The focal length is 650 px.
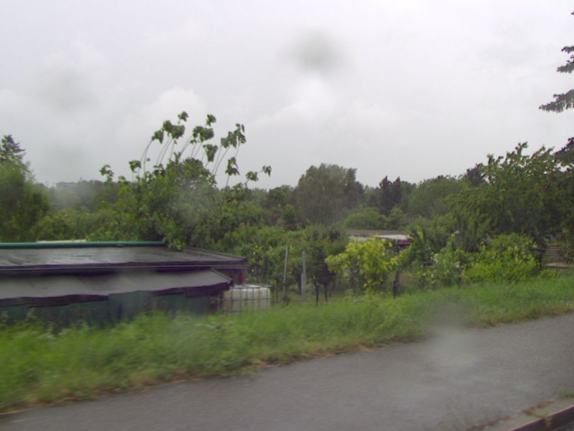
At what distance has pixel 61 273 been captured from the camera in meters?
12.0

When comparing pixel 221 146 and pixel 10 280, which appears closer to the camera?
pixel 10 280

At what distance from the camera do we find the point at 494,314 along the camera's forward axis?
8909 millimetres

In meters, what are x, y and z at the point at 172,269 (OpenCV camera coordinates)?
(-2.36, 1.08, 13.32)

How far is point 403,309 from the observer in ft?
25.7

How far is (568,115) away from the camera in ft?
77.7

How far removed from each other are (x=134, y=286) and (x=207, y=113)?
7.54 meters

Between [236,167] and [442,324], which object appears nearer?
[442,324]

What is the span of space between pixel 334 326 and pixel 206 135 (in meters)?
10.7

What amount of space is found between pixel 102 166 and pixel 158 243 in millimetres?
2781

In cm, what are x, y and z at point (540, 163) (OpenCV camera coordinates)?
(1356, -267, 3480)

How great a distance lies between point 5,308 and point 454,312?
7015 mm

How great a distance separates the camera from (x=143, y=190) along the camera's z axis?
17845mm

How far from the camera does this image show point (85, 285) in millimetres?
11624

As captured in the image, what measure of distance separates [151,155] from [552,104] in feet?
46.0

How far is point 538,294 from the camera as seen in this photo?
1056cm

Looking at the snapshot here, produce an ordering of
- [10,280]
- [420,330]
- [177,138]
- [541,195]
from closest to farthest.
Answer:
[420,330] < [10,280] < [177,138] < [541,195]

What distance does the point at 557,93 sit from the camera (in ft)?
74.4

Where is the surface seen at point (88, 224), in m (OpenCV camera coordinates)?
(-11.01, 0.48, 35.89)

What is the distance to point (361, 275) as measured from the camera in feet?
58.3

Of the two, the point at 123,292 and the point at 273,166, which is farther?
the point at 273,166

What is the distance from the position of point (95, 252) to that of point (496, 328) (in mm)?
8939

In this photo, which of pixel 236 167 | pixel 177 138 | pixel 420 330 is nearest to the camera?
pixel 420 330
